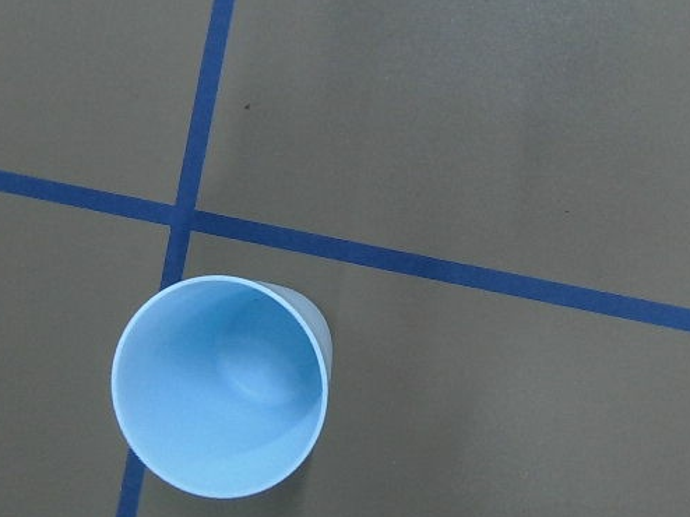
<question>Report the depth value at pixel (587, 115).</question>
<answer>Roughly 11.3 inches.</answer>
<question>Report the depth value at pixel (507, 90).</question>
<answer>Roughly 11.4 inches.</answer>
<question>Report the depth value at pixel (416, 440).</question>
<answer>Roughly 11.9 inches.</answer>
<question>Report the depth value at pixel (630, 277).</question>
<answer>Roughly 11.4 inches.</answer>
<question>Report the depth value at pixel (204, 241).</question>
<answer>Roughly 12.2 inches.</answer>
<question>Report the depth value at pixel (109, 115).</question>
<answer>Roughly 12.3 inches.</answer>
